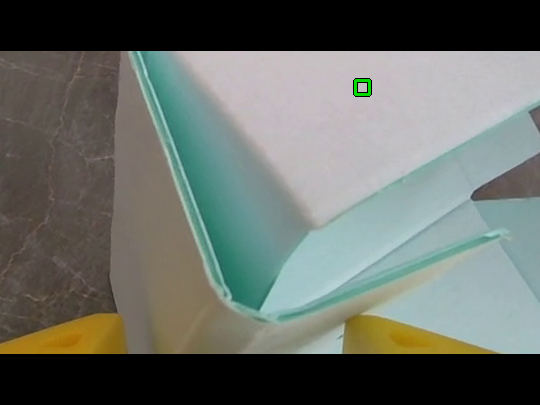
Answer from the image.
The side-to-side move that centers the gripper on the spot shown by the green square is 1.6 centimetres to the right.
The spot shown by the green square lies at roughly 6.5 centimetres from the camera.
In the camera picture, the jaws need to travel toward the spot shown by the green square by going up.
